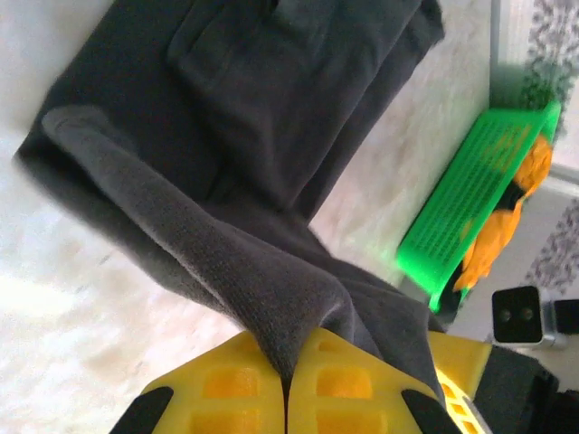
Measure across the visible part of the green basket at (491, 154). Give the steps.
Actual size ~ 31.4 cm
Opposite edges: (413, 280), (527, 111)
Size in the image = sqrt((527 - 413)**2 + (280 - 111)**2) = 204 px
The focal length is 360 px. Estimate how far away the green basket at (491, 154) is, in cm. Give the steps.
Distance from the camera = focal length * actual size / size in the image = 360 * 31.4 / 204 = 55.4 cm
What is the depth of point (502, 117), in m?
0.566
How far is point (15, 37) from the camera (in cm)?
14.4
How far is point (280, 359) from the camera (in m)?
0.072
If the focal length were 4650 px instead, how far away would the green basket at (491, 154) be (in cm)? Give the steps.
Distance from the camera = focal length * actual size / size in the image = 4650 * 31.4 / 204 = 715.7 cm
